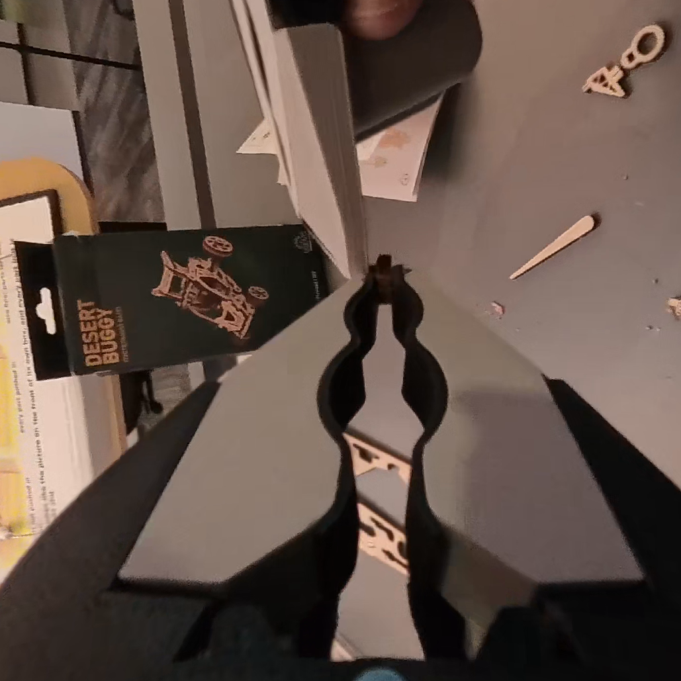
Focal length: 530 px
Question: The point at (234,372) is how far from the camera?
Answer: 0.099 m.

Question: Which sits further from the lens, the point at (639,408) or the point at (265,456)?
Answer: The point at (639,408).

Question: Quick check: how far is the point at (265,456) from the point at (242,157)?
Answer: 0.506 m.

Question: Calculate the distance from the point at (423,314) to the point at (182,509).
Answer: 0.062 m.

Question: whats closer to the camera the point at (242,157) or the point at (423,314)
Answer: The point at (423,314).

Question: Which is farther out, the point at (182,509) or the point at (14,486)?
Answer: The point at (14,486).

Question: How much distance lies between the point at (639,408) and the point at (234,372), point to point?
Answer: 0.198 m.

